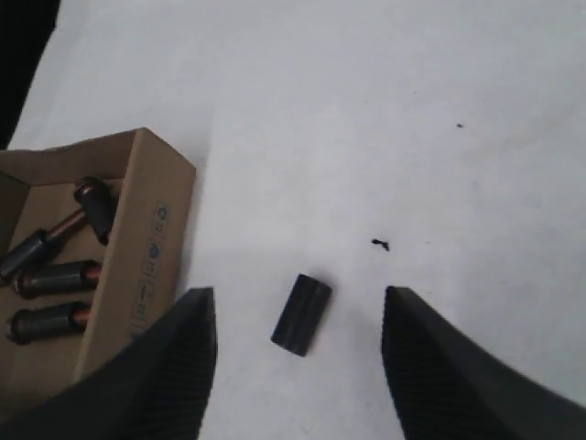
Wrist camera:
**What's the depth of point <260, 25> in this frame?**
around 32.0 cm

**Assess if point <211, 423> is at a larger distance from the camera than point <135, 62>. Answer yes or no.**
no

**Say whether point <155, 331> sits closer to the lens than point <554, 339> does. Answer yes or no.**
yes

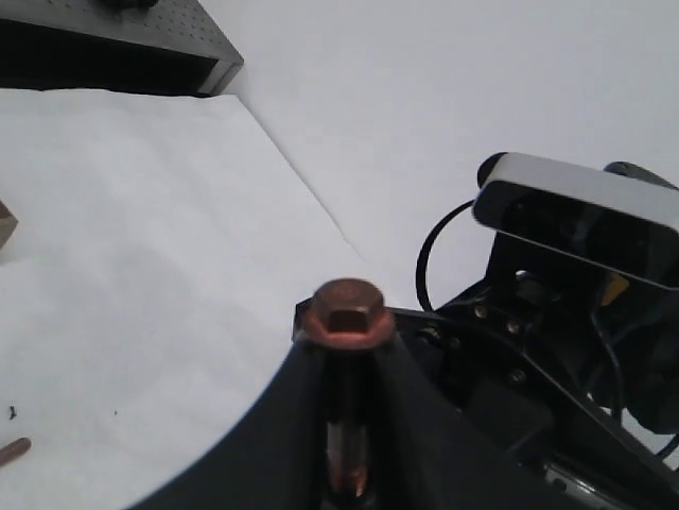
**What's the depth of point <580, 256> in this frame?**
around 20.7 cm

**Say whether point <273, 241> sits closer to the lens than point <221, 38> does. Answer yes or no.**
yes

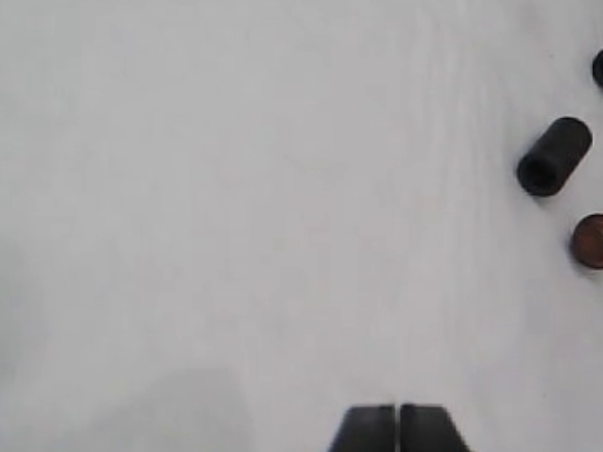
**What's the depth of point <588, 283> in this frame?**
around 30.4 cm

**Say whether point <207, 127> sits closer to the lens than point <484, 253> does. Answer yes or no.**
yes

